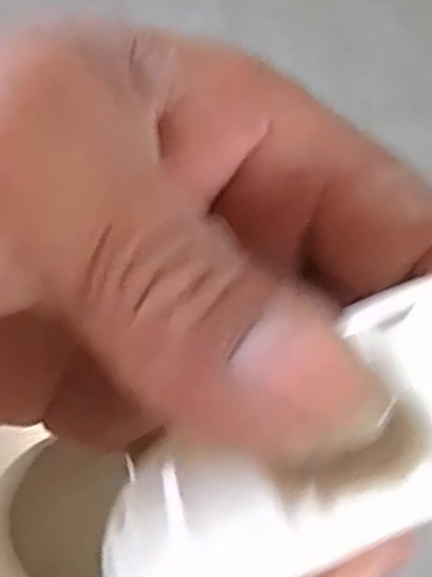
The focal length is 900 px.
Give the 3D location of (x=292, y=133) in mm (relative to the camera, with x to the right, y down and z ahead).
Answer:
(11, -23, 133)

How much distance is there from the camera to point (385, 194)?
135 millimetres

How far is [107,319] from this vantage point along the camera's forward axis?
0.366 feet

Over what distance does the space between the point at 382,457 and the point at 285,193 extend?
45mm

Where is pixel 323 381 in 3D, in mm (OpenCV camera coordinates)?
(13, 11, 109)

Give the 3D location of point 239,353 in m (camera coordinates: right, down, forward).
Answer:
(0.003, 0.008, 0.109)

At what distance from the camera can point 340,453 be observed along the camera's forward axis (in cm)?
10.8

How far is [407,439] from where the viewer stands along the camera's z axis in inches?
4.25

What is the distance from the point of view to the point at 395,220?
5.31 inches

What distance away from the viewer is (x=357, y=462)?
108mm

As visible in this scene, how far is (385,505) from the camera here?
0.11m

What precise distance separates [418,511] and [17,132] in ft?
0.22

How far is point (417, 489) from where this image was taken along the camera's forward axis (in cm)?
10.7

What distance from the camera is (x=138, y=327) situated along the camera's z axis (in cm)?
11.1
